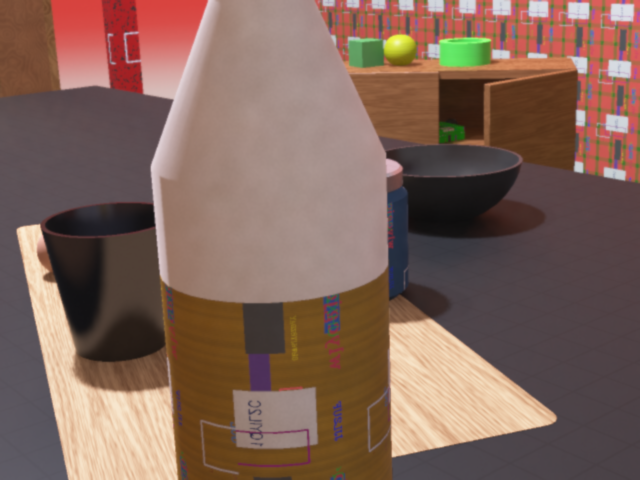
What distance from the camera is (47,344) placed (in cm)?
67.7

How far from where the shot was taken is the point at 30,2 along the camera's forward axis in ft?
6.887

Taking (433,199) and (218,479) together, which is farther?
(433,199)

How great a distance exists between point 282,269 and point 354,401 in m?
0.053

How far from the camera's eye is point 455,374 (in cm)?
60.6

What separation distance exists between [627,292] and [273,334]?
490mm

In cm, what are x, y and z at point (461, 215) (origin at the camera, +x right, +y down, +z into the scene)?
(12.8, -2.2, 91.1)

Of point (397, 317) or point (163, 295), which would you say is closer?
point (163, 295)

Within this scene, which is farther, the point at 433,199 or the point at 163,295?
the point at 433,199

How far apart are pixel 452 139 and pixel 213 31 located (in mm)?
1857

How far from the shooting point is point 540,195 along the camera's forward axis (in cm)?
101.2

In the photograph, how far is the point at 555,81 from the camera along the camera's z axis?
6.415ft

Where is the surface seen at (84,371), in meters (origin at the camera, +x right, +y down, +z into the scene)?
(-0.147, 0.082, 0.631)

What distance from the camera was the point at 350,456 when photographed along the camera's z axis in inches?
12.79

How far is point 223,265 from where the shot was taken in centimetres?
30.1

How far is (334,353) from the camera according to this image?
31.2 centimetres

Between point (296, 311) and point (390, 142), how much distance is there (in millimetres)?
1014
